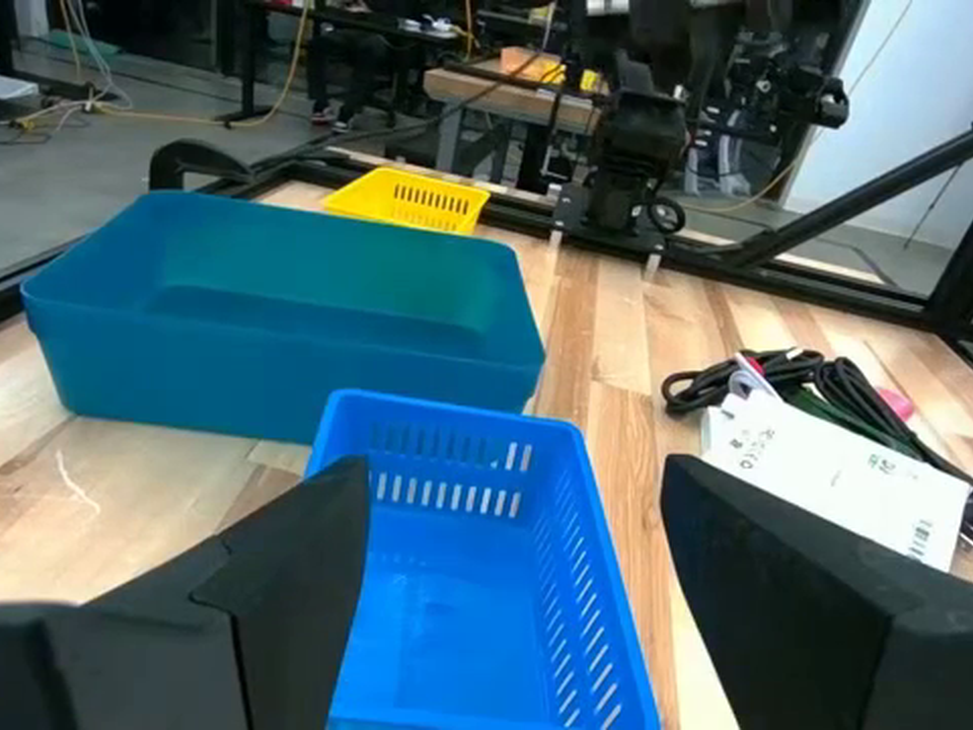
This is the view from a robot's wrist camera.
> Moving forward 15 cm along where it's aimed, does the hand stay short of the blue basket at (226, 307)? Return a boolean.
True
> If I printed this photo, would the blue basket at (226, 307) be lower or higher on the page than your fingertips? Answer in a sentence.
In the photo, the blue basket at (226, 307) appears higher than the fingertips.
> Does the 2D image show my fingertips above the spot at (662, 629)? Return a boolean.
True.
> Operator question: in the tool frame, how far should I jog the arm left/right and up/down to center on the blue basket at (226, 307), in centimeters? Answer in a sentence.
Move the gripper 17.8 cm to the left and 5.9 cm down.
